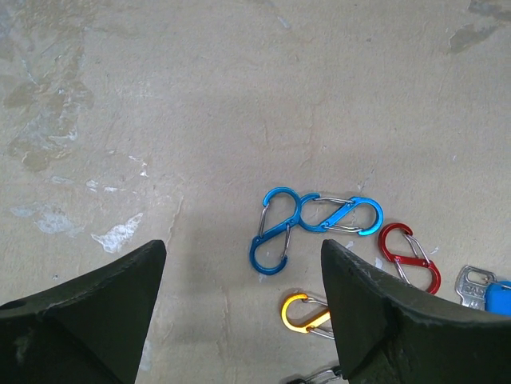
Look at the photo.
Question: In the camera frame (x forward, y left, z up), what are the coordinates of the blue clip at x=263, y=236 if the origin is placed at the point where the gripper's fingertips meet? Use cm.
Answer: (3.2, -1.1, 0.1)

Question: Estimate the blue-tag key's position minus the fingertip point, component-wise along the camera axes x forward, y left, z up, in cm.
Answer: (4.0, -15.4, -3.7)

